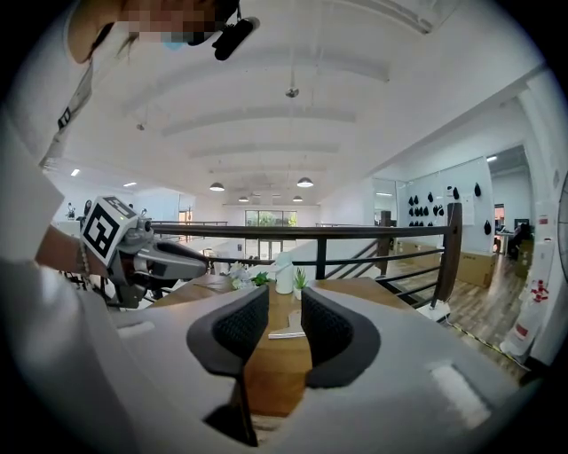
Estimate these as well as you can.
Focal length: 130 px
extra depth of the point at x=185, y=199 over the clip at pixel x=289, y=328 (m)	4.9
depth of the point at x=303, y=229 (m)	0.8
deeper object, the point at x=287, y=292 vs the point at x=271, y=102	point at x=271, y=102
